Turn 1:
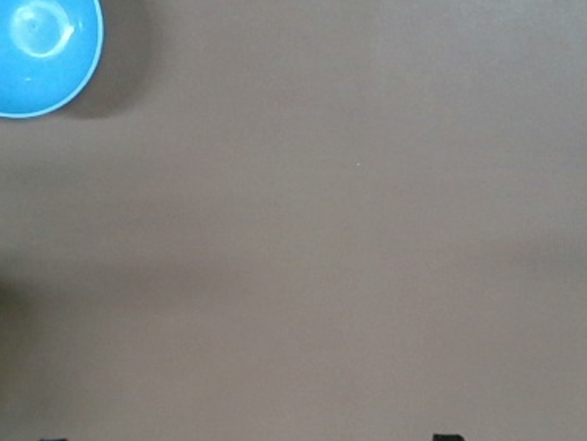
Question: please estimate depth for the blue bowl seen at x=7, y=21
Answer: 47.7 cm

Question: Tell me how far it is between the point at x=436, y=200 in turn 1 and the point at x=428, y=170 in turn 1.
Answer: 2.8 cm

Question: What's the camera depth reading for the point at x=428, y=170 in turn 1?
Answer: 53.3 cm

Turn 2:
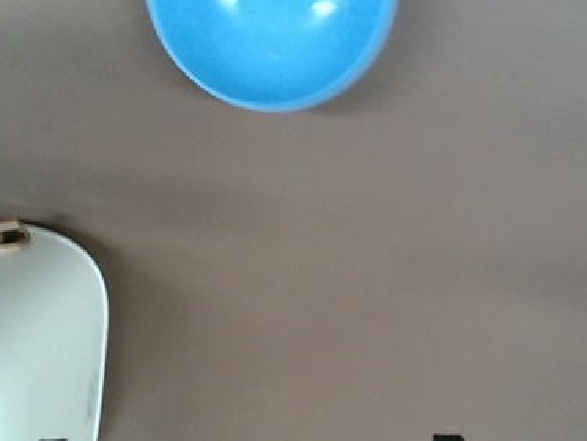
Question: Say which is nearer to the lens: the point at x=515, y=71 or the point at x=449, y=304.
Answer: the point at x=515, y=71

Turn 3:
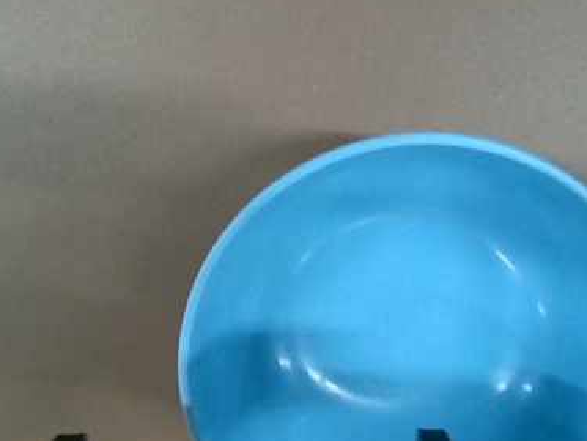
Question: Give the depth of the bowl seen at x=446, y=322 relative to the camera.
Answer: 21.2 cm

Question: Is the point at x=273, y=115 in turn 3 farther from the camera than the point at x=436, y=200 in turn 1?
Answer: no

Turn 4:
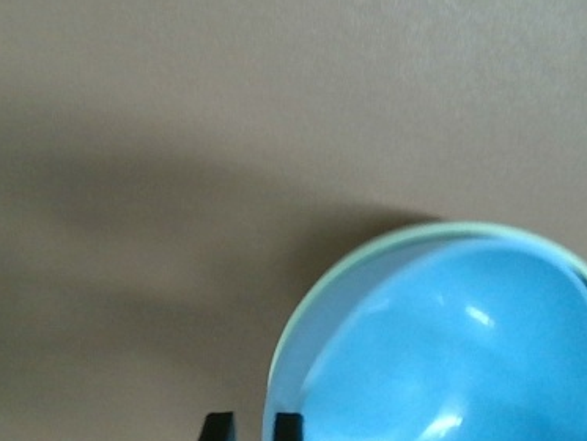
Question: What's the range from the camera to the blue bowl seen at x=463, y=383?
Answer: 22.1 cm

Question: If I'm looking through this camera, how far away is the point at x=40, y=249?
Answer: 26.0 cm

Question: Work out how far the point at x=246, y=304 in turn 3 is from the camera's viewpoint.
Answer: 19.7 cm

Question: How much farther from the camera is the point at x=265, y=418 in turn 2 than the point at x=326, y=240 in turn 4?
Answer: 23.2 cm

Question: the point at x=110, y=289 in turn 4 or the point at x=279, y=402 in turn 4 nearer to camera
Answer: the point at x=279, y=402 in turn 4

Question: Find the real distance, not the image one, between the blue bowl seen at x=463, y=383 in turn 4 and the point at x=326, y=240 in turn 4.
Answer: 8.0 cm

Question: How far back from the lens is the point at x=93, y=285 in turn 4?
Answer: 26.4 cm

